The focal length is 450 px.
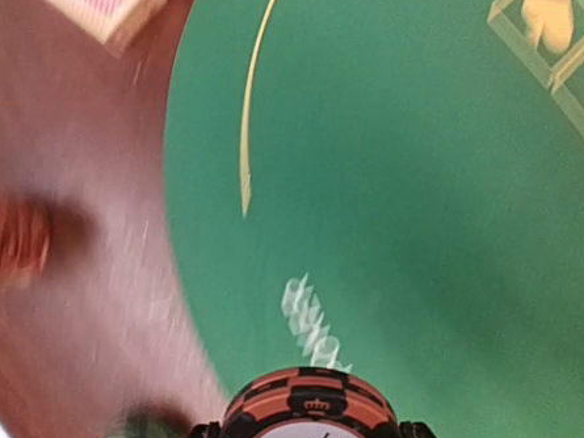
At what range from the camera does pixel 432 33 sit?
7.07 inches

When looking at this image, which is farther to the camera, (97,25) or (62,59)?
(62,59)

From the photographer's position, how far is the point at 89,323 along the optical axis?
19.2 centimetres

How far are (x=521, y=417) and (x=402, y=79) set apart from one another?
0.166 meters

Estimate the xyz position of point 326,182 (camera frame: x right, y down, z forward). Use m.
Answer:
(0.014, -0.015, 0.183)

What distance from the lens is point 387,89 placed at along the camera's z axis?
18.1 cm

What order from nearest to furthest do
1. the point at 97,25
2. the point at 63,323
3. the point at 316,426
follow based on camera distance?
the point at 316,426
the point at 97,25
the point at 63,323

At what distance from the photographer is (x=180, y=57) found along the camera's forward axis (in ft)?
0.613

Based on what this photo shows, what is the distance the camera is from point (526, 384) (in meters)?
0.177

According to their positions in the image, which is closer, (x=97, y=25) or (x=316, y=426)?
(x=316, y=426)

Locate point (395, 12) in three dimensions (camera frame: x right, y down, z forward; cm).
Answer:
(4.6, -9.2, 18.1)

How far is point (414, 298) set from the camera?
0.592 ft

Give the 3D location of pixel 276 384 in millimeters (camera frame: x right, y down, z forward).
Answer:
(-3, 31, 79)

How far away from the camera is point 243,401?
78 millimetres

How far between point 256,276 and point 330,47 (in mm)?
102

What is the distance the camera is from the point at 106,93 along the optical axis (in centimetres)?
19.1

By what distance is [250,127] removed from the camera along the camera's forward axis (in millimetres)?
185

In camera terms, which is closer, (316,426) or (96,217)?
(316,426)

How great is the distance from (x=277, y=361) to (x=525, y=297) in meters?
0.113

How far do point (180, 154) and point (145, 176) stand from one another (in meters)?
0.020

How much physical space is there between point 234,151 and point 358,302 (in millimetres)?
82

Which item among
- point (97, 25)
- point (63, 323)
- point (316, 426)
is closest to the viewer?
point (316, 426)

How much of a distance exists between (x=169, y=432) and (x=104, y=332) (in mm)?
55
